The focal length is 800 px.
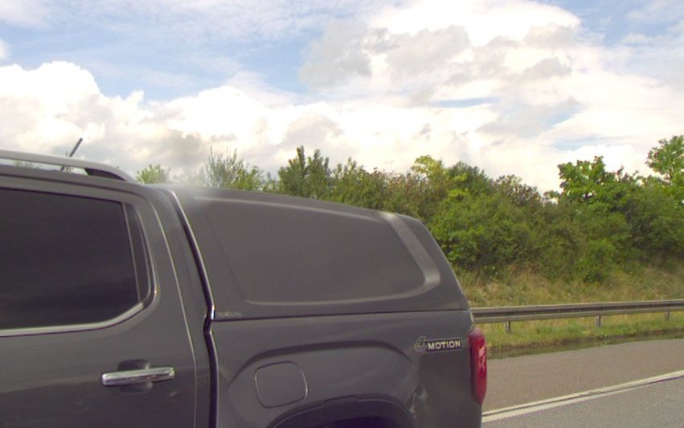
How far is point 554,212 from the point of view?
34.2 metres

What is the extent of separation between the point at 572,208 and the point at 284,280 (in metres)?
33.7

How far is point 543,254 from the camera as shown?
32.6m

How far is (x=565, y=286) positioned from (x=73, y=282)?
1189 inches

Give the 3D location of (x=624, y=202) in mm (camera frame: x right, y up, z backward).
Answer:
(13179, 459, -39076)

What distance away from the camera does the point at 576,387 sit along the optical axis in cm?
1035

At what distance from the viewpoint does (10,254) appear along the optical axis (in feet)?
7.83

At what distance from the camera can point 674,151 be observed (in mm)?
48268

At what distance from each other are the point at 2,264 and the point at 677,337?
60.3 ft

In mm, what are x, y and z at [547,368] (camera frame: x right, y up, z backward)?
(3130, -2297, -12497)

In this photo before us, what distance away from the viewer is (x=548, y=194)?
34.7 metres

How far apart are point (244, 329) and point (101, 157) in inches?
29.4

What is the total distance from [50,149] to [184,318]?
681 millimetres

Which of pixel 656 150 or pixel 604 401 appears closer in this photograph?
pixel 604 401

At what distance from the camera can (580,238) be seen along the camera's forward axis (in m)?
34.2

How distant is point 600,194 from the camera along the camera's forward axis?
39.6 metres

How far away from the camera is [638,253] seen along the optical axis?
131ft

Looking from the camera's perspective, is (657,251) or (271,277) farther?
(657,251)

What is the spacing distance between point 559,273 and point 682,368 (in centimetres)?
1981

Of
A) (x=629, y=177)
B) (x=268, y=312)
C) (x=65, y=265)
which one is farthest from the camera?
(x=629, y=177)

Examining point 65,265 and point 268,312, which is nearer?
point 65,265

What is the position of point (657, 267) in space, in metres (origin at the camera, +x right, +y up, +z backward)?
(15.01, -2.56, -39.78)

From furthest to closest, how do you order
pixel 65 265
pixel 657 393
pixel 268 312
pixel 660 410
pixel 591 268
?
pixel 591 268 > pixel 657 393 > pixel 660 410 > pixel 268 312 > pixel 65 265
